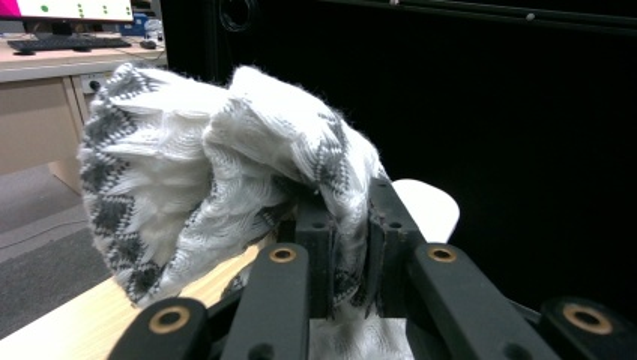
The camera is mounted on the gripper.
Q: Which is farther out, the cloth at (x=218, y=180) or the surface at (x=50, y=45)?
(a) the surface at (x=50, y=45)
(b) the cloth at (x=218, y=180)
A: (a)
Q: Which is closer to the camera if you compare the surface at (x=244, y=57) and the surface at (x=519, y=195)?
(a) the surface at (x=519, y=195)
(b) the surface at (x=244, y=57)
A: (a)
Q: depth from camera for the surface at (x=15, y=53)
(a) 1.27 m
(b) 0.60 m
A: (a)
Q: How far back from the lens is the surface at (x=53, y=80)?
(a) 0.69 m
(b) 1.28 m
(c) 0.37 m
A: (b)
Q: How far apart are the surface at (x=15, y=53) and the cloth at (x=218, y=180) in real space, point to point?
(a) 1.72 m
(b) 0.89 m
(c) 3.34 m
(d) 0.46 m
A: (a)
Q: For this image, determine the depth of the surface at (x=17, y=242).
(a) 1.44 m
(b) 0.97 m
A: (a)
